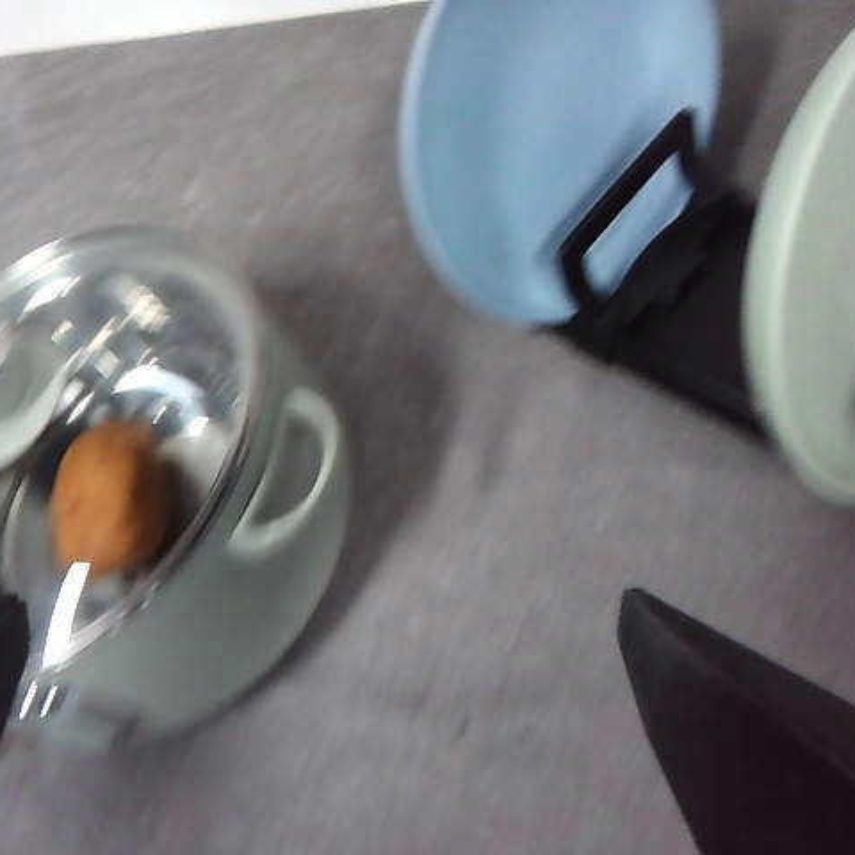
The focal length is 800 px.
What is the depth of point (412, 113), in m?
0.361
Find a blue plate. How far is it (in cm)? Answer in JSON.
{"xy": [531, 97], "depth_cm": 41.3}
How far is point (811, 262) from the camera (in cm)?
28.0
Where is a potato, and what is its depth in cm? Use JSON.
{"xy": [113, 480], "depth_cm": 41.5}
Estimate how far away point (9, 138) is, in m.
0.823
